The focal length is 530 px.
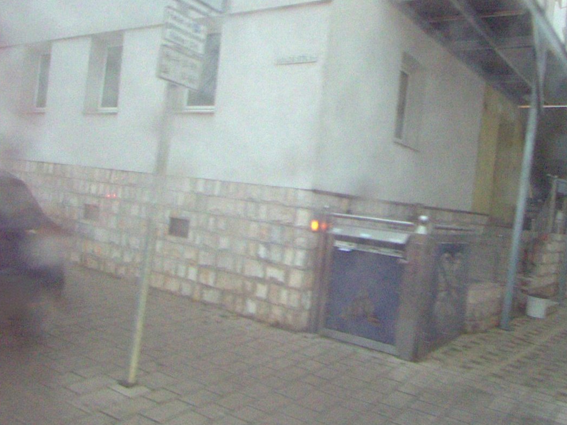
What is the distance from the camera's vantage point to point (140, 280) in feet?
23.8

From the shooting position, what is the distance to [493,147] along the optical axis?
10.3 metres

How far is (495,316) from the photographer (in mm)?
7083

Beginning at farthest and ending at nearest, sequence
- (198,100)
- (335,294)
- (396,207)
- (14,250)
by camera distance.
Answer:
(396,207), (335,294), (14,250), (198,100)

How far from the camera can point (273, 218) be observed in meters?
5.91

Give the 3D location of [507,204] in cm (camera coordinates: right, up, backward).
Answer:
(486, 17, -1135)

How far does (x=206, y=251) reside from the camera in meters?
6.54

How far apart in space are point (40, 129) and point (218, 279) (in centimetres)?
469

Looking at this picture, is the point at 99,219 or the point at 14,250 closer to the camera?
the point at 14,250

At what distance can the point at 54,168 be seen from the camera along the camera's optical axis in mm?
8712

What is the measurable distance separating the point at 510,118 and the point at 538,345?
581 cm

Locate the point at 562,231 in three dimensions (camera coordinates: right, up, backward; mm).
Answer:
(5819, -377, -10833)

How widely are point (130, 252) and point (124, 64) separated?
2.58m

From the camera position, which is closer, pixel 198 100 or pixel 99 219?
pixel 198 100

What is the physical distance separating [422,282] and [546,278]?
567cm

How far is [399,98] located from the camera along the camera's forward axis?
689 cm

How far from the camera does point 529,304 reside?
8745 mm

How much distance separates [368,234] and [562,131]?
777cm

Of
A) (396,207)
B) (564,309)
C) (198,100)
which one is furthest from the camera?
(564,309)

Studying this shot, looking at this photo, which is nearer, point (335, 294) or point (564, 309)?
point (335, 294)

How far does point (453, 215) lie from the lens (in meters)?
8.85

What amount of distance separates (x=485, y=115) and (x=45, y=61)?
805 centimetres

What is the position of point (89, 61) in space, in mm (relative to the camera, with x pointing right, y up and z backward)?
(-2958, 2234, -8286)
